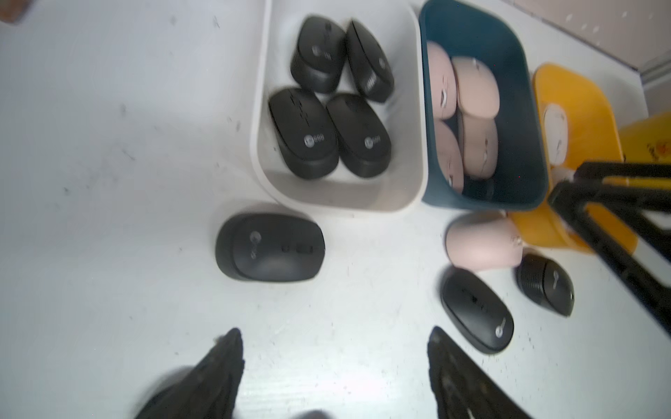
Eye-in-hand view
Q1. In standard image coordinates, where y grows downward, which of the black mouse at pixel x=271, y=248 or the pink mouse at pixel x=441, y=72 has the smaller y value?
A. the black mouse
B. the pink mouse
A1. B

Q2. Of the statements the pink mouse at pixel x=441, y=72 is nearer or the black mouse at pixel x=271, y=248 is nearer, regarding closeness to the lens, which one is an error?
A. the black mouse is nearer
B. the pink mouse is nearer
A2. B

Q3. Reading the image from its right edge, does the pink mouse at pixel x=441, y=72 come later than the black mouse at pixel x=271, y=248?
A. yes
B. no
A3. B

Q4. If the image were rotated 90 degrees clockwise, would the black mouse at pixel x=271, y=248 be above or below the pink mouse at pixel x=441, y=72?
A. below
B. above
A4. B

